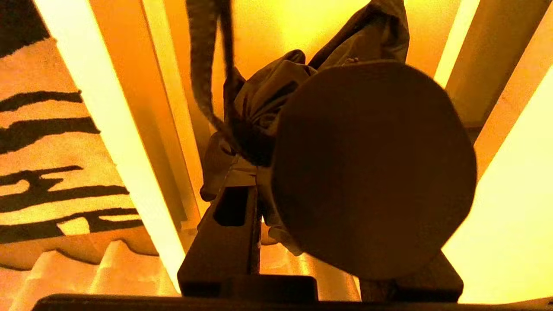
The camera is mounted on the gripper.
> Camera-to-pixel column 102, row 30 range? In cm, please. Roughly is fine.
13cm
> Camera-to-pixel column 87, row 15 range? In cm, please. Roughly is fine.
13cm
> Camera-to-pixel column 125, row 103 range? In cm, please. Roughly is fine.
15cm
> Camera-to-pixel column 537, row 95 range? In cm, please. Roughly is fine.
14cm
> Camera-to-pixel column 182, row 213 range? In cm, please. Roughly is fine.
23cm
